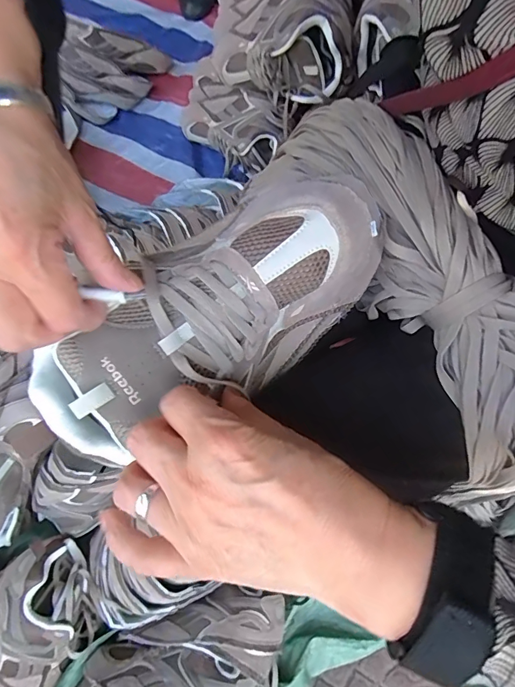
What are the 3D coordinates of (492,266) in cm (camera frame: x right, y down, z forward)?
(15.2, -5.0, 26.9)

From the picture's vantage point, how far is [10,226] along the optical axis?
0.607 ft

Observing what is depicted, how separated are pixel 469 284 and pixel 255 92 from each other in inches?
25.81

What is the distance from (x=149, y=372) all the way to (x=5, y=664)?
0.558 metres

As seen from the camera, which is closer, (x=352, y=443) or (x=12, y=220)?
(x=12, y=220)

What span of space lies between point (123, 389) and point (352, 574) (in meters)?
0.157

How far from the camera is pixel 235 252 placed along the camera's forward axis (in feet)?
0.895

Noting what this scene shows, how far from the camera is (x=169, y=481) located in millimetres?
189

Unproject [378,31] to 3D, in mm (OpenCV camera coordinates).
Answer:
(172, -442, 590)

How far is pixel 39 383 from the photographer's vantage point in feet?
0.892

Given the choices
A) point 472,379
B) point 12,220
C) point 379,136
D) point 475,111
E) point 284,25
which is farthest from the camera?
point 284,25

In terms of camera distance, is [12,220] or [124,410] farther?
[124,410]

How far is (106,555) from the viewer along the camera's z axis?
619mm

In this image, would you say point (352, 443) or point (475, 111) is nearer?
point (475, 111)

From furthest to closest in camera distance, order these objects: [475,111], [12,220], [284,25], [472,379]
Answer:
[284,25]
[472,379]
[475,111]
[12,220]

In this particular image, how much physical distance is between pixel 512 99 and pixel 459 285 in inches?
4.18

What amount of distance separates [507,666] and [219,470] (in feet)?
0.414

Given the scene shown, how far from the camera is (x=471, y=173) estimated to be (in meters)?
0.270

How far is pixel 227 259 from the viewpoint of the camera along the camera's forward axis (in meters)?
0.271

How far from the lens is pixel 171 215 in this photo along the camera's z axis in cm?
72.6

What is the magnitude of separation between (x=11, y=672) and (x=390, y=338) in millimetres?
654

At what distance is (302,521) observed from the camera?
0.582 feet

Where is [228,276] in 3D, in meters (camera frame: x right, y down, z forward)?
(-0.019, -0.044, 0.268)
